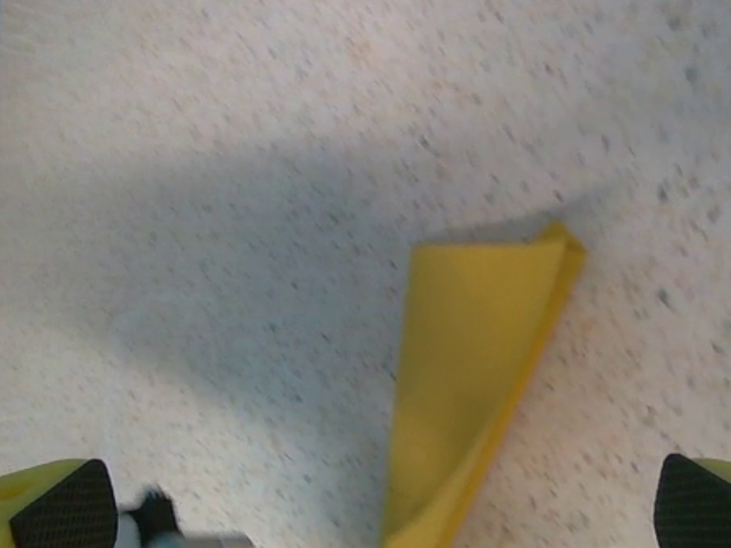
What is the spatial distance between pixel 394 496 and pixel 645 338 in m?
0.122

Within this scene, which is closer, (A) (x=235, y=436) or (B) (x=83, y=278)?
(A) (x=235, y=436)

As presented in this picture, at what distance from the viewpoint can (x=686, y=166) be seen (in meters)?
0.187

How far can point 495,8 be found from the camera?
0.775 feet

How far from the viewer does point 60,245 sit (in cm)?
52.0

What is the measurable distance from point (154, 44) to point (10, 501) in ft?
1.322

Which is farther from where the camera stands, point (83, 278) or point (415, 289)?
point (83, 278)

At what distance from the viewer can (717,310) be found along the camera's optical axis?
180 millimetres

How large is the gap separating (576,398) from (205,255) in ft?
0.764

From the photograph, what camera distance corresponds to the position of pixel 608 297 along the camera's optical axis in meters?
0.203

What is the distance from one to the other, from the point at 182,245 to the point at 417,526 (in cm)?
22.3

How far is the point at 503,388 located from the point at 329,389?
0.093 m

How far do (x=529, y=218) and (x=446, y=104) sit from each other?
6.1 centimetres

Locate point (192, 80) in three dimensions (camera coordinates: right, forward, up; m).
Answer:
(-0.106, 0.387, 0.119)

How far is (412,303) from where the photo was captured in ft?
0.849

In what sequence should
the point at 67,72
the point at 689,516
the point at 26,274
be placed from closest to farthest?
the point at 689,516 → the point at 67,72 → the point at 26,274

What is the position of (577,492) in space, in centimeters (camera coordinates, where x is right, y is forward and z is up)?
(6.9, 20.7, -7.1)

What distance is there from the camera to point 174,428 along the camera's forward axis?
0.382 meters

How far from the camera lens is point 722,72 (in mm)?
181

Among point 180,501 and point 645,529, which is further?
point 180,501

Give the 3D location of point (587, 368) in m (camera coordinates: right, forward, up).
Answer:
(0.073, 0.206, -0.031)

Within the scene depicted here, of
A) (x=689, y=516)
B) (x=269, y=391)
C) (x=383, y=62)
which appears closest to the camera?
(x=689, y=516)

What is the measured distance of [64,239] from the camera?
51.5 centimetres
